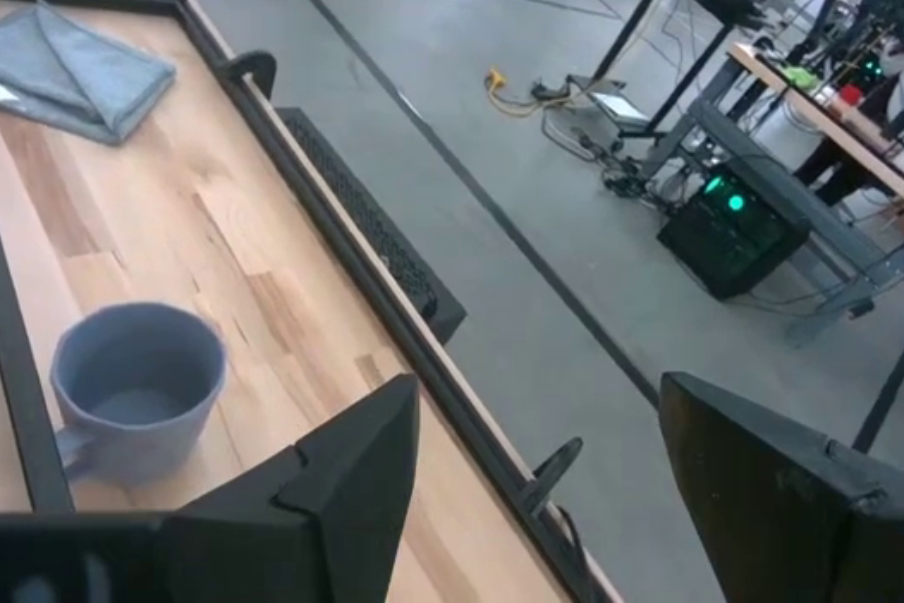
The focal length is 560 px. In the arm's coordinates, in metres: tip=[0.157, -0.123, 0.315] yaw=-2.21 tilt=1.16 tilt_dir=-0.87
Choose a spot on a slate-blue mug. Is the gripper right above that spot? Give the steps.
Slate-blue mug: pixel (131, 389)
Spot straight below the gripper: below the image
Gap right in the image ~ -0.118 m
Gap up in the image ~ 0.150 m
Image right, in the arm's axes = (cos(yaw), sin(yaw)) = (cos(-2.21), sin(-2.21)) = (-0.597, -0.803)
Image up, in the arm's axes = (-sin(yaw), cos(yaw)) = (0.803, -0.597)
Move = gap right * image right + gap up * image up = -0.118 * (-0.597, -0.803) + 0.150 * (0.803, -0.597) = (0.191, 0.005) m
Goal = tip + move = (0.157, -0.123) + (0.191, 0.005) = (0.348, -0.118) m
Distance to move = sqrt(0.191**2 + 0.005**2) = 0.191 m
Lined up (within 0.02 m)? 0.191 >= 0.02, so no
